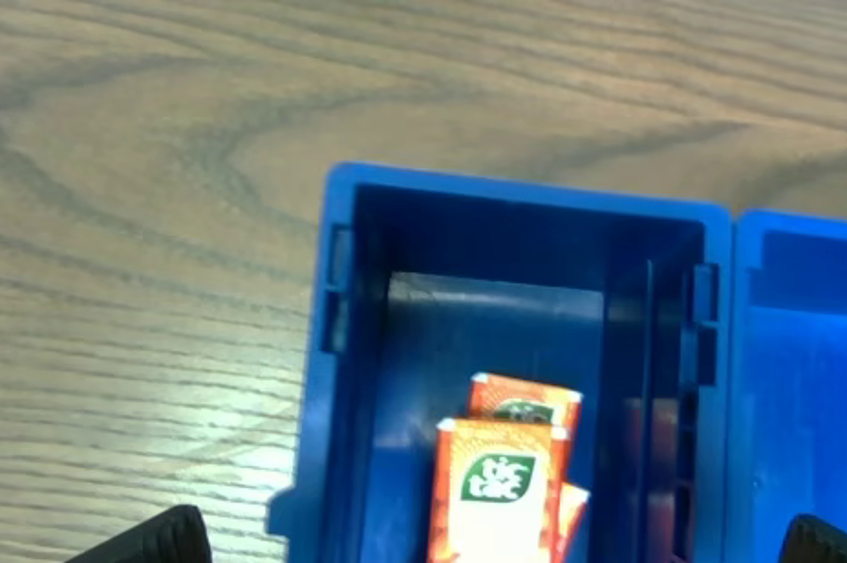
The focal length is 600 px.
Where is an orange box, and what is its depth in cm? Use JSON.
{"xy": [496, 478], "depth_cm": 16.8}
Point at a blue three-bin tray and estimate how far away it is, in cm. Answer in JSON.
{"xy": [842, 355], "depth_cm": 22.7}
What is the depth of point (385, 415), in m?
0.213
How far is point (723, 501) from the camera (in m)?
0.137
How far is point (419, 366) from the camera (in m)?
0.216
